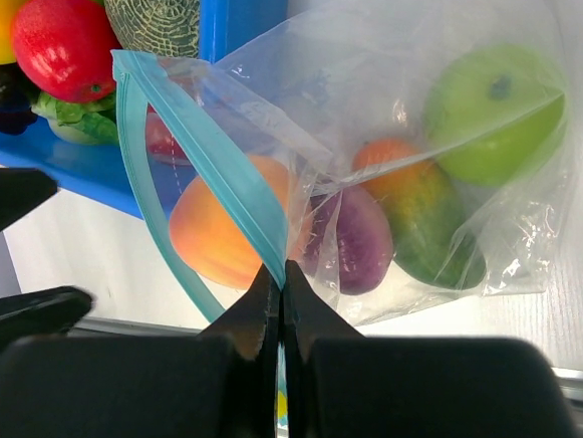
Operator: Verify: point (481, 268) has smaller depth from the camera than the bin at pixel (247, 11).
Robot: No
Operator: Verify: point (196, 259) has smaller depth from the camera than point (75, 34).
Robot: Yes
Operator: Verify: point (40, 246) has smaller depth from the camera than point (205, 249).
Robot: No
